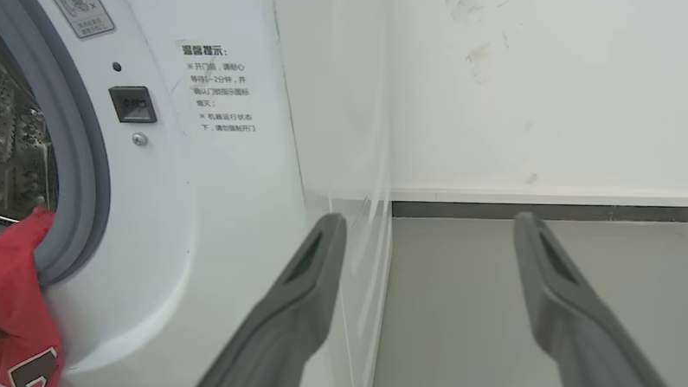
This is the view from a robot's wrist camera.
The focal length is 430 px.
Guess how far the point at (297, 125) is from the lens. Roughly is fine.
around 26 cm
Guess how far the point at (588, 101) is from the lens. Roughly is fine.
around 77 cm
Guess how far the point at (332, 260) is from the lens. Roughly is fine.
around 10 cm
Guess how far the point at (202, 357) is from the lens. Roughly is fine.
around 37 cm
